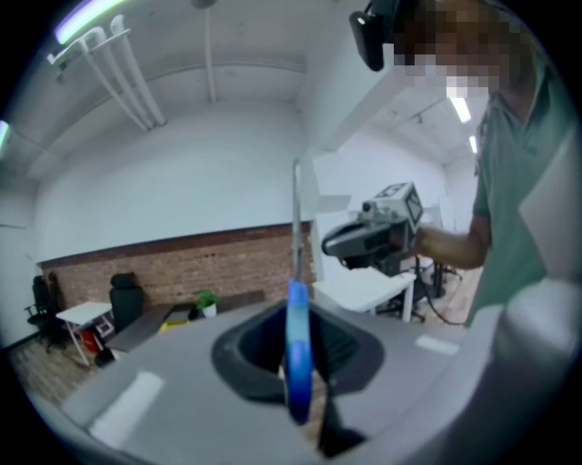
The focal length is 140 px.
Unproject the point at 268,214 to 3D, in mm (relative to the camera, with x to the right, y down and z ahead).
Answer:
(-213, -166, 1267)

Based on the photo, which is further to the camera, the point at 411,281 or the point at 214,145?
the point at 214,145

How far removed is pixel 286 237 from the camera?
144.3 cm

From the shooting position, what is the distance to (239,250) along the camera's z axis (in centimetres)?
129.4

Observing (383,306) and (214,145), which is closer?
(214,145)

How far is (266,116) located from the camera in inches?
51.60

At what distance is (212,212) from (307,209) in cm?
91.5

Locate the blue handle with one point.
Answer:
[297,362]

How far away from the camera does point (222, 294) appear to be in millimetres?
1210

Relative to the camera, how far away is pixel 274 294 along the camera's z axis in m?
1.362

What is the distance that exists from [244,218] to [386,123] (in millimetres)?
2854

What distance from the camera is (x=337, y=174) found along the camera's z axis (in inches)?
49.73

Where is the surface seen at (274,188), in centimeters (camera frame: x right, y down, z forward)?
(-16.9, -43.1, 129.6)

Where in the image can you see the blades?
[296, 219]

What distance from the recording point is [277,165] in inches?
51.96

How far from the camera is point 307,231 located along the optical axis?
1.515 metres

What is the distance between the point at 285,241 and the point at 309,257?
1.073 feet

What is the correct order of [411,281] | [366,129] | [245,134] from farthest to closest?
1. [366,129]
2. [245,134]
3. [411,281]

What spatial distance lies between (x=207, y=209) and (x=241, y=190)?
0.351 metres
